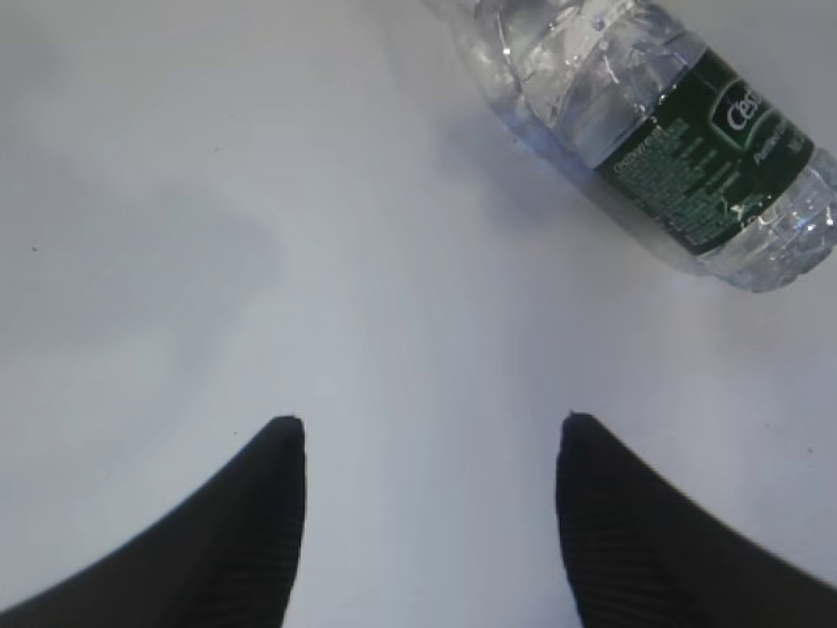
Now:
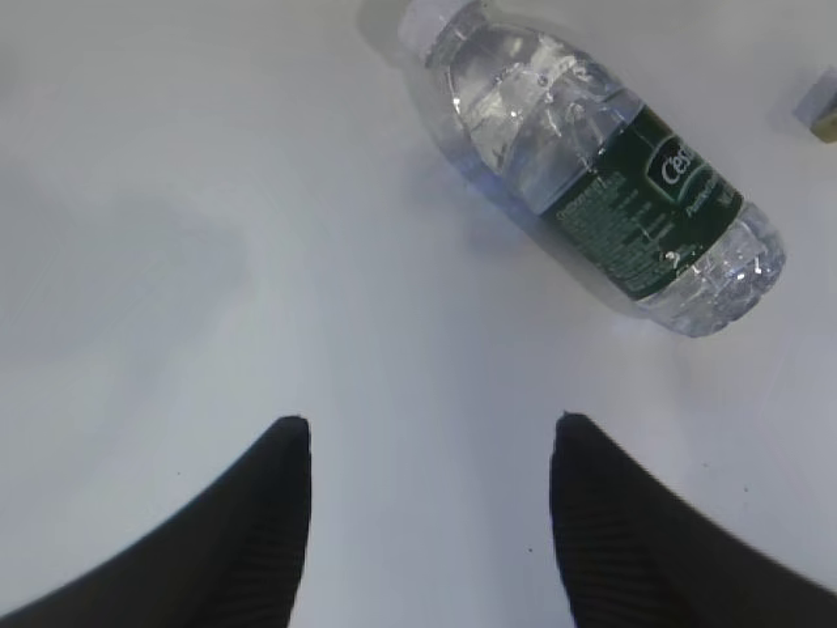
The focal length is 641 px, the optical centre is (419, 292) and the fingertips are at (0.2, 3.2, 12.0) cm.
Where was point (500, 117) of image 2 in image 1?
[553, 66]
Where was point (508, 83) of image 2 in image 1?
[561, 28]
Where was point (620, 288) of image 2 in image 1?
[680, 243]
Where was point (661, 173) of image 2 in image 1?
[726, 119]
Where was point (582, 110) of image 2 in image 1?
[641, 55]
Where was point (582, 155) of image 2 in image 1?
[642, 103]
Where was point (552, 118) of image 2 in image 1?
[609, 64]
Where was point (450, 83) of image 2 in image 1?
[500, 31]
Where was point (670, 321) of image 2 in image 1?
[733, 276]
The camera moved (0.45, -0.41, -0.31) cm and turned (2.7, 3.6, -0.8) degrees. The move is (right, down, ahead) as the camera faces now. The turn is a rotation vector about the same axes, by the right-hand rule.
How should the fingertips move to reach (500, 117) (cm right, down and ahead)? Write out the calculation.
Same point in image 1: (553, 66)
Lens distortion: small, but the shift is too small to rely on once the turn is undone
Depth by eye ~ 25.4 cm
Right of the camera = (x - centre x) * depth / focal length = (500 - 419) * 25.4 / 641 = 3.2 cm
Down from the camera = (y - centre y) * depth / focal length = (117 - 292) * 25.4 / 641 = -6.9 cm
From the fingertips = (right, down, depth) - fingertips = (3.2, -6.9, 25.4) - (0.2, 3.2, 12.0) = (3.0, -10.1, 13.4) cm
Between the fingers? no
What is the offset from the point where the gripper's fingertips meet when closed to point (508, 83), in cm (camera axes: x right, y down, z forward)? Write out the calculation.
Same point in image 1: (561, 28)
Lens distortion: small, but the shift is too small to rely on once the turn is undone
Depth by eye ~ 24.9 cm
Right of the camera = (x - centre x) * depth / focal length = (508 - 419) * 24.9 / 641 = 3.5 cm
Down from the camera = (y - centre y) * depth / focal length = (83 - 292) * 24.9 / 641 = -8.1 cm
From the fingertips = (right, down, depth) - fingertips = (3.5, -8.1, 24.9) - (0.2, 3.2, 12.0) = (3.3, -11.3, 12.9) cm
Between the fingers? no
